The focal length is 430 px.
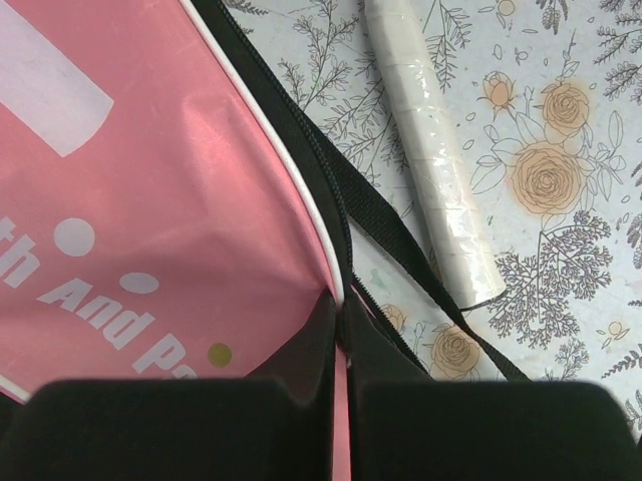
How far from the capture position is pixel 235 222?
0.473ft

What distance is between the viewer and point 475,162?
230 millimetres

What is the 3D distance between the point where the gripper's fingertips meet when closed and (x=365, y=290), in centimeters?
7.9

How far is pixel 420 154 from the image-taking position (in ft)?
0.71

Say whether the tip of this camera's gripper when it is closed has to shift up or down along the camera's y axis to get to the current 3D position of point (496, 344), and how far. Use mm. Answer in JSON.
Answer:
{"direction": "down", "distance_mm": 36}

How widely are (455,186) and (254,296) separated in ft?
0.39

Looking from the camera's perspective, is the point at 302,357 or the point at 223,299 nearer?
the point at 302,357

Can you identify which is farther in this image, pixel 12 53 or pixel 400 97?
pixel 400 97

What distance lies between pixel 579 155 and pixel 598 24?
0.08 meters

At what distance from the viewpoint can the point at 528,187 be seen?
9.03 inches

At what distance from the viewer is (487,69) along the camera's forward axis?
0.23 m

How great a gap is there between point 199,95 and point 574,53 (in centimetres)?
20.9

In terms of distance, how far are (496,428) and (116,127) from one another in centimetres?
15.4

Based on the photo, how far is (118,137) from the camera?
15.1 centimetres

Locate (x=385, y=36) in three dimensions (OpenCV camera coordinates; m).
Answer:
(0.033, -0.104, 0.218)

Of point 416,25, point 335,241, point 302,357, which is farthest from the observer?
point 416,25

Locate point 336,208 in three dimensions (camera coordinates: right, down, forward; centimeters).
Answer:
(0.6, -1.1, 14.8)

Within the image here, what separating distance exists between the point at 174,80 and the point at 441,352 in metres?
0.18

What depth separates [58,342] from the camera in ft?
0.55

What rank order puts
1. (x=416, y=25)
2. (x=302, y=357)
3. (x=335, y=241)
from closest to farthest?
1. (x=302, y=357)
2. (x=335, y=241)
3. (x=416, y=25)

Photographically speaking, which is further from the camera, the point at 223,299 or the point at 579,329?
the point at 579,329

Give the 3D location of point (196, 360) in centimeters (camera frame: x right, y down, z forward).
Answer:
(-4.6, 4.5, 16.3)

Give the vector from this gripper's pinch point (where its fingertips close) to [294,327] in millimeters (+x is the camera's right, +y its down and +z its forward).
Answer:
(-17, 10, 3)

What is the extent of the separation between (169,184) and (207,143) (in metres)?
0.02

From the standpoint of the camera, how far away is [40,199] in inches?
6.17

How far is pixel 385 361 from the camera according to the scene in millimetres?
86

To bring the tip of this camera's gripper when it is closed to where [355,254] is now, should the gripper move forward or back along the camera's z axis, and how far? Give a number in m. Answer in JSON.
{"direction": "forward", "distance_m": 0.081}
